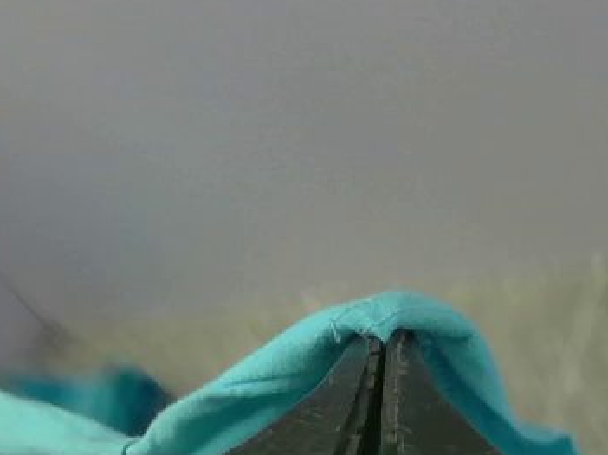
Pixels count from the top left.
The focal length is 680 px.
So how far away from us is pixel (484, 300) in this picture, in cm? Looks like 77 cm.
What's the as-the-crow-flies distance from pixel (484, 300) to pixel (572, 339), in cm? Approximately 12 cm.
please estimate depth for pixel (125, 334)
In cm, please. I'd estimate 103 cm.
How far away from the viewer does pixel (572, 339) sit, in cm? That's 67 cm.
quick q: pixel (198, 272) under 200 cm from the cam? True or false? True
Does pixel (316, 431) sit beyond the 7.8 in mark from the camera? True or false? False
